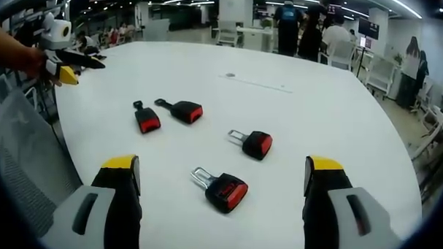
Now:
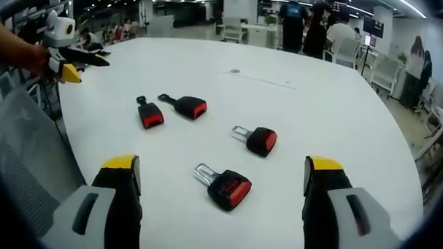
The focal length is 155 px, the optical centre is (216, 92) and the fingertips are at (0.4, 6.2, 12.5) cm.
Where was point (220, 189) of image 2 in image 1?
[217, 191]
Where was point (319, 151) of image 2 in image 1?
[316, 152]
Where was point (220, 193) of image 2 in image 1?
[217, 196]
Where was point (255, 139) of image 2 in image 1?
[251, 142]
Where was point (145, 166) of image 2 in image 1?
[144, 168]
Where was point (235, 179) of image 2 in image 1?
[232, 182]
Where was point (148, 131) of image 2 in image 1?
[145, 136]
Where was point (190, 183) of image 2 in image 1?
[188, 186]
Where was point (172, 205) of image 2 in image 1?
[171, 208]
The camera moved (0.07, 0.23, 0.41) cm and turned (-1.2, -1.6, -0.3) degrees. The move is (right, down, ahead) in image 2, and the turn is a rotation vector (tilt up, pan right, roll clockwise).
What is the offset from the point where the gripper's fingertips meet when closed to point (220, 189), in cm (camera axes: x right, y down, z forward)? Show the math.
In image 1: (217, 191)
Lens distortion: too large to triangulate
Depth by eye ≈ 17.1 cm
Right of the camera ≈ 0.5 cm
Down from the camera ≈ 12.5 cm
From the fingertips = (right, down, depth) − fingertips = (0.5, 12.5, 17.1) − (0.4, 6.2, 12.5) = (0.1, 6.3, 4.6) cm
Is that point where the fingertips would close? no
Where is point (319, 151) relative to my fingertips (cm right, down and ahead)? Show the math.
In image 1: (316, 152)
Lens distortion: too large to triangulate
Depth by eye ≈ 24.2 cm
Right of the camera ≈ 20.5 cm
Down from the camera ≈ 11.8 cm
From the fingertips = (right, down, depth) − fingertips = (20.5, 11.8, 24.2) − (0.4, 6.2, 12.5) = (20.1, 5.6, 11.7) cm
Is that point where the fingertips would close? no
